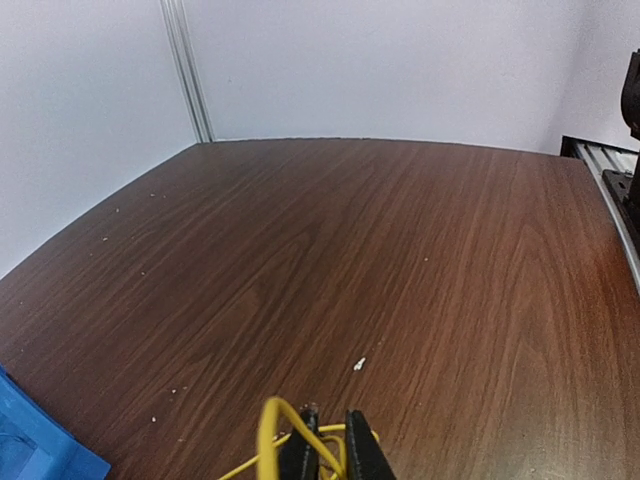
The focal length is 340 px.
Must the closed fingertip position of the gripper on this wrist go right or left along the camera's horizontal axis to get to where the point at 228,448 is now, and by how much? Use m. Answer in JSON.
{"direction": "left", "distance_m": 0.052}

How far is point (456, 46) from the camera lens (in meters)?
0.400

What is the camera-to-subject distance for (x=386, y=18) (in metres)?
0.417

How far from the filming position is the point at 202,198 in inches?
15.91

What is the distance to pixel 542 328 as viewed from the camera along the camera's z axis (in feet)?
0.566

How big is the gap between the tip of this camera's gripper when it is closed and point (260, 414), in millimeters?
84

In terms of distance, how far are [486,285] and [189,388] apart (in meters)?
0.202

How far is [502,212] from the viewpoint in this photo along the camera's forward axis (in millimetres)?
278

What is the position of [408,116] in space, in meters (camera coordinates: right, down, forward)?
(0.128, -0.213, 0.499)

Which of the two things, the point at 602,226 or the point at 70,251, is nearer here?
the point at 602,226

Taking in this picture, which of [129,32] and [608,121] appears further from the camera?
[129,32]

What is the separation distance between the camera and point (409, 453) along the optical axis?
0.132 meters

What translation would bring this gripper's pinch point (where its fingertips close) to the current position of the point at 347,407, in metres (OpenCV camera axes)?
(0.009, 0.027, 0.065)

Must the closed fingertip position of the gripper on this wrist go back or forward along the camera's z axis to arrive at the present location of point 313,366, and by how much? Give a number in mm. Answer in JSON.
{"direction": "forward", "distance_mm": 89}

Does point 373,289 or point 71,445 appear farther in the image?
point 373,289

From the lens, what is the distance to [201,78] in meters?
0.623

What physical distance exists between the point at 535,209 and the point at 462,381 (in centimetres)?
20.1

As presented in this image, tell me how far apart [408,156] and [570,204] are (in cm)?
21.0

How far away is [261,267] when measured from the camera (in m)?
0.266

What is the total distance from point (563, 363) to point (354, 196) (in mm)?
247

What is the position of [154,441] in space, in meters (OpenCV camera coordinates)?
(-0.096, 0.106, 0.149)

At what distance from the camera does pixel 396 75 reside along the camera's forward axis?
0.467 meters

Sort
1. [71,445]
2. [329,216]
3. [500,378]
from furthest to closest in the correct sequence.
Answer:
1. [329,216]
2. [500,378]
3. [71,445]

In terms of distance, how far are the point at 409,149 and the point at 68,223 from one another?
0.562m

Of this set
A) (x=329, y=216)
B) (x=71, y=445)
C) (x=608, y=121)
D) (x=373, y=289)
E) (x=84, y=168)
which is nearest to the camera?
(x=71, y=445)

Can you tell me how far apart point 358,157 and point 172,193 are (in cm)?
26.3

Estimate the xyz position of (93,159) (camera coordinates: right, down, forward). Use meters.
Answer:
(-0.415, -0.160, 0.483)
